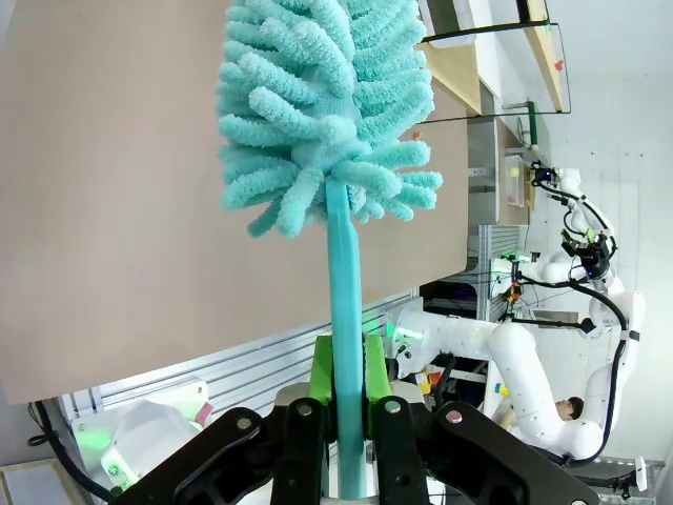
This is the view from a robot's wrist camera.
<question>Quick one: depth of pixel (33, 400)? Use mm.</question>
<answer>258 millimetres.</answer>
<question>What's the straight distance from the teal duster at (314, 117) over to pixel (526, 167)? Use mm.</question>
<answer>2857 millimetres.</answer>
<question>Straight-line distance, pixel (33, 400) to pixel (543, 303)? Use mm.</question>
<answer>3620 millimetres.</answer>
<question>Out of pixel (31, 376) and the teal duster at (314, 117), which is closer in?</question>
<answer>The teal duster at (314, 117).</answer>
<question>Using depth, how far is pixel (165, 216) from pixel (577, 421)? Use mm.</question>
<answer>1055 millimetres.</answer>
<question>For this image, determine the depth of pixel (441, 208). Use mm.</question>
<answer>1006 millimetres.</answer>
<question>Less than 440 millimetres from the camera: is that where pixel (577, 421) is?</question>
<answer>No.</answer>
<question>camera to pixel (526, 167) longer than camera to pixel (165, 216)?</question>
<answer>Yes.</answer>
